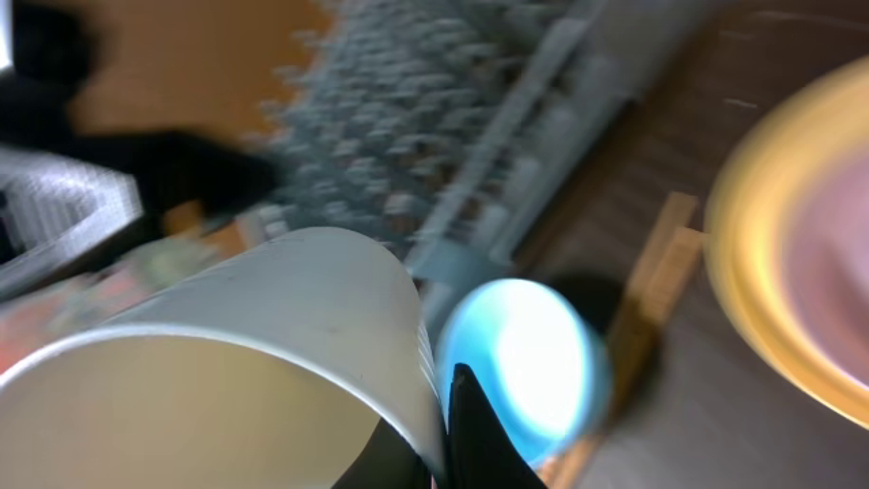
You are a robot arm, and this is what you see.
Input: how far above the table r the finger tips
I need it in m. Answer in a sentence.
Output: The tips are 0.225 meters up.
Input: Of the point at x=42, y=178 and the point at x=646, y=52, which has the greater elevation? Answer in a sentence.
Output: The point at x=42, y=178 is higher.
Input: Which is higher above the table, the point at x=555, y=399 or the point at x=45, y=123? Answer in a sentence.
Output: The point at x=45, y=123 is higher.
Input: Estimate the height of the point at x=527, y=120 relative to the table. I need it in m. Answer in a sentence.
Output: Its height is 0.077 meters.
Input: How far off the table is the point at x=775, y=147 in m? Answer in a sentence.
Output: It's 0.018 meters up.
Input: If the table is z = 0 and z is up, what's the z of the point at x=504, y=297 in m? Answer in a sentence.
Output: Its height is 0.037 meters.
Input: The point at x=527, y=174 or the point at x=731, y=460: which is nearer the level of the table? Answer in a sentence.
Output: It's the point at x=731, y=460.
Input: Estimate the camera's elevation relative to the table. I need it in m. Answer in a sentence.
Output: It's 0.299 meters up.
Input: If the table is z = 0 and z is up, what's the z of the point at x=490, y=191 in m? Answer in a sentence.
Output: Its height is 0.068 meters.
